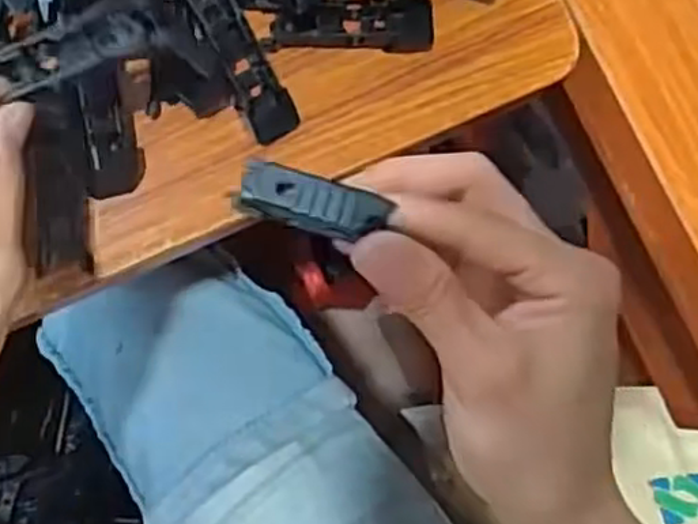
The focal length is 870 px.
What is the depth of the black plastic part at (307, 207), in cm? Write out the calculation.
Edges: (241, 182), (388, 227)
True span ≈ 4.5 cm
Apparent span = sqrt((388 - 241)^2 + (227 - 182)^2) = 154 px
Distance = focal length * true span / apparent span = 870 * 4.5 / 154 = 25.4 cm
